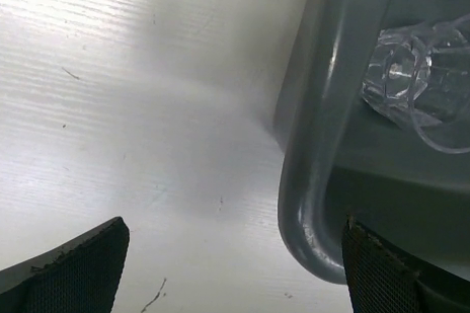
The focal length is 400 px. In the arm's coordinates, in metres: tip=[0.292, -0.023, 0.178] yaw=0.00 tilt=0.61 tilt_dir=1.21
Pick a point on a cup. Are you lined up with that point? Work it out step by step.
Cup: pixel (431, 83)
Where the gripper would land if lowered vertically: (189, 133)
Offset right in the picture ≈ 0.205 m
Offset up in the picture ≈ 0.035 m
Picture right, in the arm's axes = (cos(yaw), sin(yaw)) = (cos(0.00), sin(0.00)) = (1.000, 0.000)
Picture up, in the arm's axes = (-sin(yaw), cos(yaw)) = (0.000, 1.000)
Move = offset right · picture right + offset up · picture up = 0.205 · (1.000, 0.000) + 0.035 · (0.000, 1.000) = (0.205, 0.035) m
Goal = tip + move = (0.292, -0.023) + (0.205, 0.035) = (0.497, 0.012) m
Length of the move = √(0.205² + 0.035²) = 0.208 m
Lined up (within 0.02 m)? 0.208 ≥ 0.02, so no
